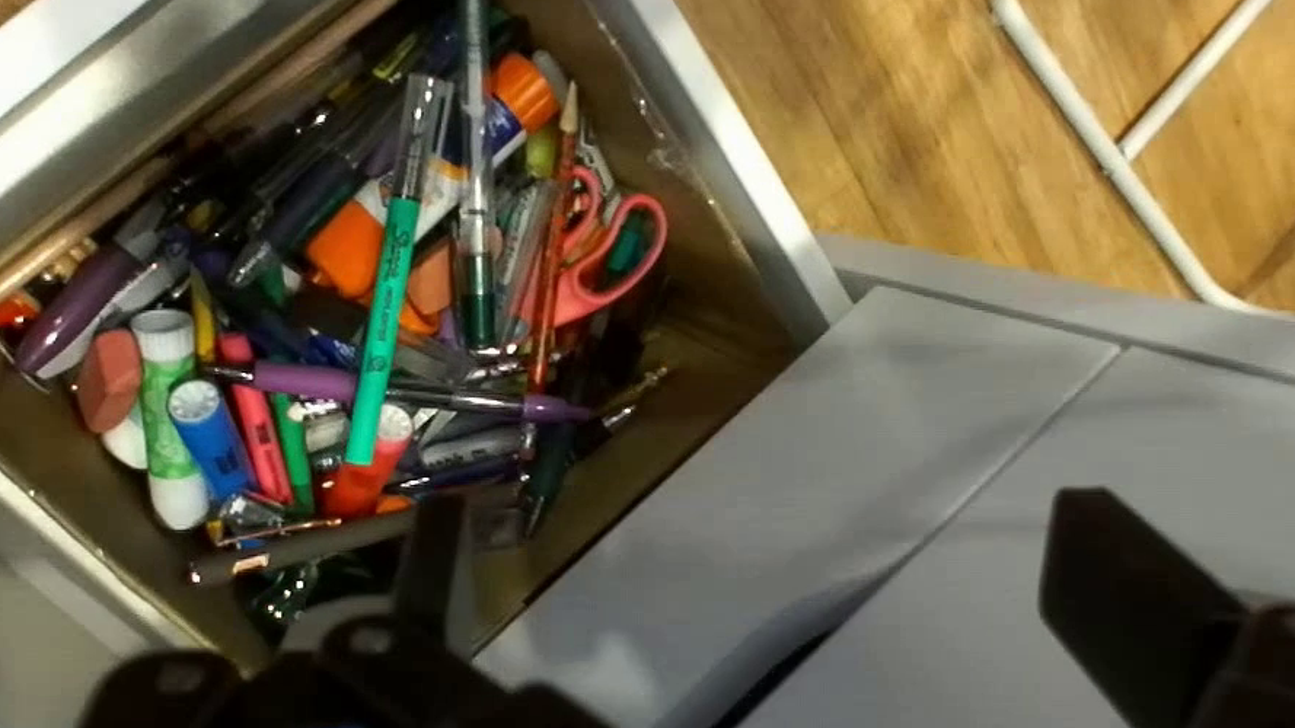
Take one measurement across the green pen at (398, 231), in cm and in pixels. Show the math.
True size ≈ 13.2 cm
Opposite edges: (351, 463), (431, 75)
Size in pixels = sqrt((431 - 351)^2 + (463 - 75)^2) = 396 px
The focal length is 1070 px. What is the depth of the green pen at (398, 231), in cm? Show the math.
Depth = focal length * true size / size in pixels = 1070 * 13.2 / 396 = 35.7 cm
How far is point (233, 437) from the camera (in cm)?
35.8
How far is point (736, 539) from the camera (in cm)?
31.6
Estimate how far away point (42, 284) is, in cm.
34.4
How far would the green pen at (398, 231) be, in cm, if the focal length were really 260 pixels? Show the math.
Depth = focal length * true size / size in pixels = 260 * 13.2 / 396 = 8.7 cm
